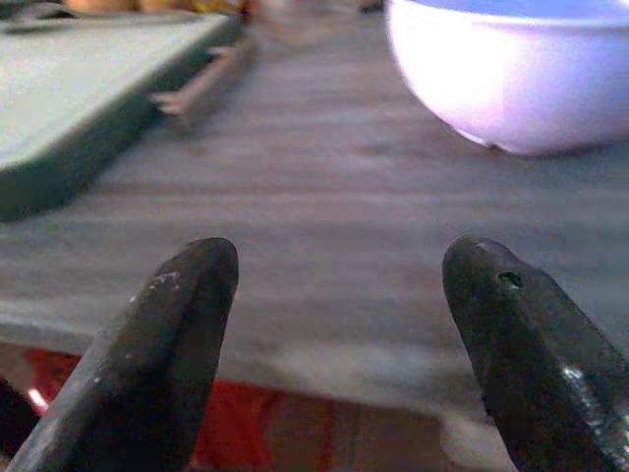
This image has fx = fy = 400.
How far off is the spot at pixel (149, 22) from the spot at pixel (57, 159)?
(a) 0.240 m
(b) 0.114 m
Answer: a
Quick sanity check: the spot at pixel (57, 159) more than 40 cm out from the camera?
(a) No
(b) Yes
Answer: a
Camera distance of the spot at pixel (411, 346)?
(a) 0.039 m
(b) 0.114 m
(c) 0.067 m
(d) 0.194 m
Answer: b
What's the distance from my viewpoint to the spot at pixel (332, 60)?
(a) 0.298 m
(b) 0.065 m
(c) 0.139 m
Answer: a
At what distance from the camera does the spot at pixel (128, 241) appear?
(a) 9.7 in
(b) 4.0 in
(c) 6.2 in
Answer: c
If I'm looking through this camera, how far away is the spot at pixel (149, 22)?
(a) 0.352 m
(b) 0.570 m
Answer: a
